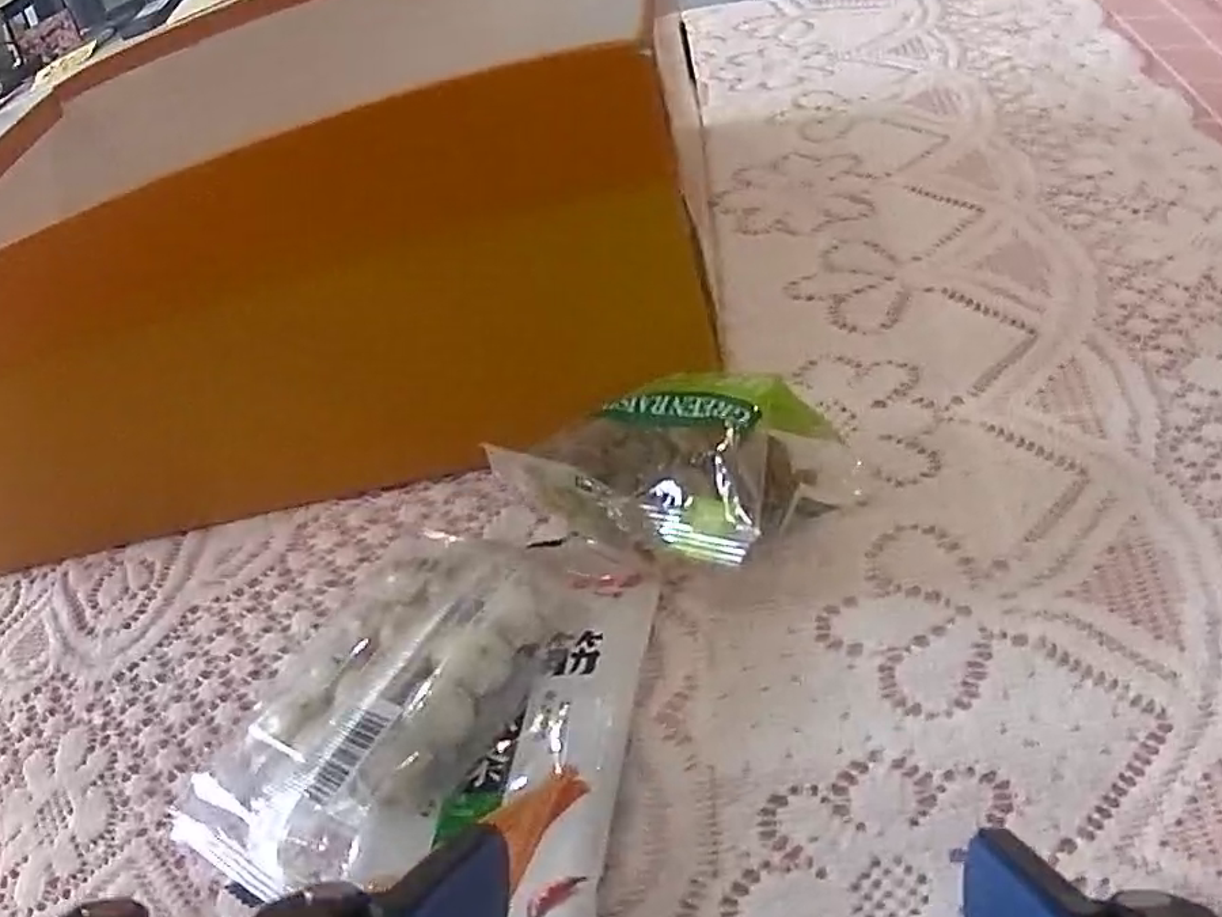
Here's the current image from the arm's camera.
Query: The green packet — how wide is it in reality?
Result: approximately 6.4 cm
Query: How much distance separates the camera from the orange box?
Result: approximately 21.9 cm
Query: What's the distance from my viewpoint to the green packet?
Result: approximately 21.1 cm
